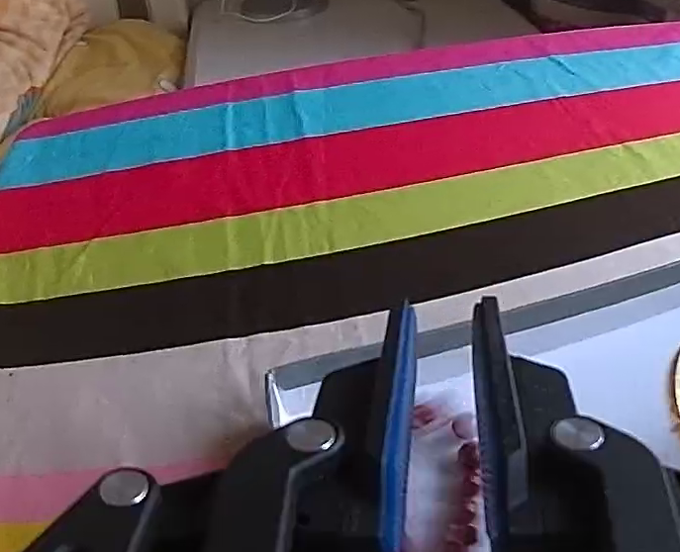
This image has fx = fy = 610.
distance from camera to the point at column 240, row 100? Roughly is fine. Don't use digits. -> four hundred forty-five millimetres
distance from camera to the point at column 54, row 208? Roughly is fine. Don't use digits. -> three hundred seventy-one millimetres
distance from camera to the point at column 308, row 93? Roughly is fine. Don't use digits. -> four hundred forty-two millimetres
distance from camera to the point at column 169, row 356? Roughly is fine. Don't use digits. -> two hundred eighty-two millimetres
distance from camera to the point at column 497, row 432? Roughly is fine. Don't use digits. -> eighty-two millimetres
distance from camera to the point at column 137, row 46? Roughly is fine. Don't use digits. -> eight hundred ninety-one millimetres
